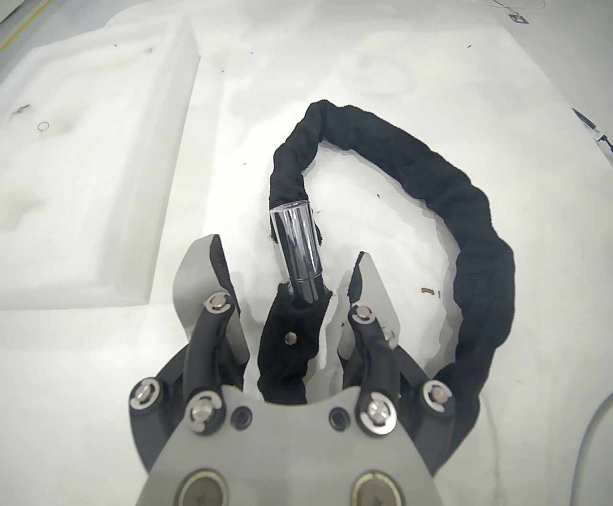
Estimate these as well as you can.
measured distance the surface at x=326, y=88 to the foam tray at x=96, y=192	22.0 cm
estimated depth of the foam tray at x=96, y=192	13.7 cm
z offset the surface at x=326, y=88 from the surface at x=522, y=452	11.8 cm
the surface at x=329, y=109/the surface at x=462, y=117 farther from lens	the surface at x=462, y=117
camera-to-surface at x=417, y=87 distance	21.9 cm
the surface at x=65, y=279 depth from viewpoint	11.1 cm
